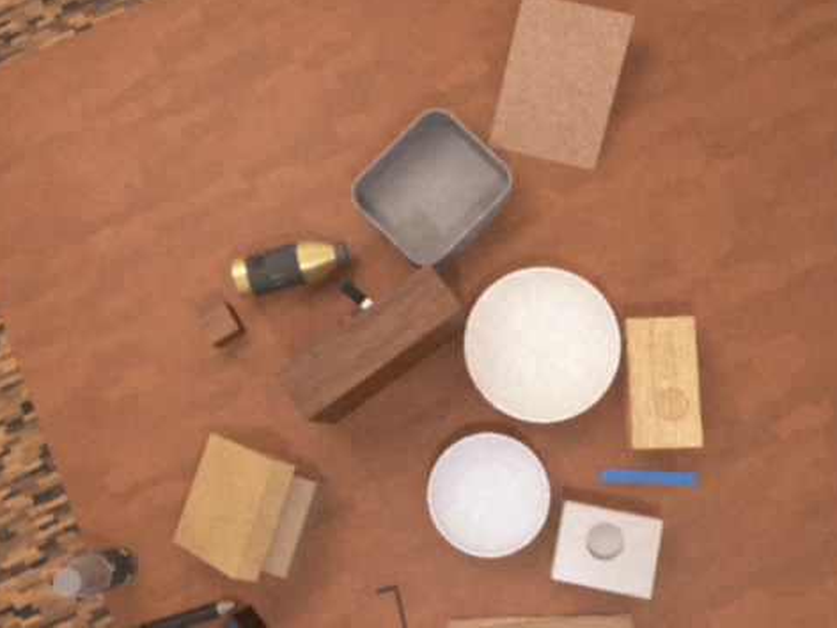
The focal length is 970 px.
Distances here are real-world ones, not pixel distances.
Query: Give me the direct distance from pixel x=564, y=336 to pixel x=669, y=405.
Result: 14.7 centimetres
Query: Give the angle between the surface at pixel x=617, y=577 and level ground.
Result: 0°
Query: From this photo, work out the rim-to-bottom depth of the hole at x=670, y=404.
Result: 0.9 centimetres
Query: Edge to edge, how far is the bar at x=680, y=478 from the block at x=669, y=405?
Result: 2.5 centimetres
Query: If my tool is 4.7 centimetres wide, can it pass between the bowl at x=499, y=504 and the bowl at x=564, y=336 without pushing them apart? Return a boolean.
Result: False
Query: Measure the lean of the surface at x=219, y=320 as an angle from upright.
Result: 89°
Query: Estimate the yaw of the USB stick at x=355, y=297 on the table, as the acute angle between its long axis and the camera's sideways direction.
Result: 40°
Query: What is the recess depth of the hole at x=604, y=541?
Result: 2.1 centimetres
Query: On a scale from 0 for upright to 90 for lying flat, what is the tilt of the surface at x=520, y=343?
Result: 90°
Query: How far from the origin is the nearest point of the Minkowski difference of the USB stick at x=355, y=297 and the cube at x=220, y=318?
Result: 12.6 centimetres
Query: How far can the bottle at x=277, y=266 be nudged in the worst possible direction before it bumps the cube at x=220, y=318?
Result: 2.0 centimetres
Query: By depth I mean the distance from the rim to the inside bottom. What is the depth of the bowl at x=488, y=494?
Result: 4.1 centimetres
